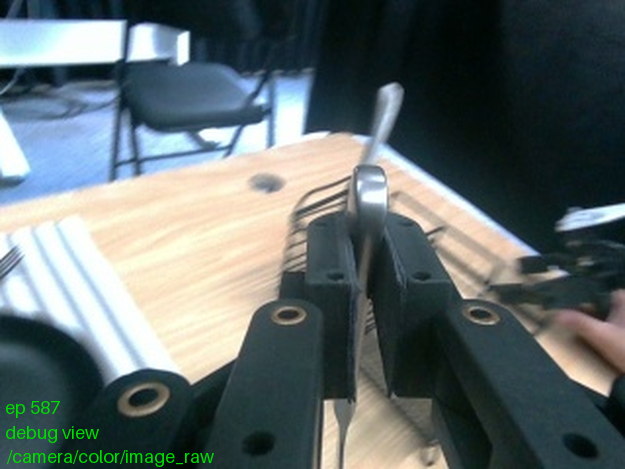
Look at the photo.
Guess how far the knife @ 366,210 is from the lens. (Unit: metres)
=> Roughly 0.09 m from the viewpoint.
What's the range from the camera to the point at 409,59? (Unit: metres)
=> 1.61 m, roughly.
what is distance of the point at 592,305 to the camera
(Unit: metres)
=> Roughly 0.46 m from the viewpoint.
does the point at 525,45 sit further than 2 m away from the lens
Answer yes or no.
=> no
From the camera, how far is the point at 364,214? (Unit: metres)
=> I'd say 0.09 m.
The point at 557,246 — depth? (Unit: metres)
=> The camera is 1.37 m from the point at 557,246.
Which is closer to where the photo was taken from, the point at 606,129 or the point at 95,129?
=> The point at 606,129 is closer.
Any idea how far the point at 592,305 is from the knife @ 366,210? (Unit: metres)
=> roughly 0.48 m
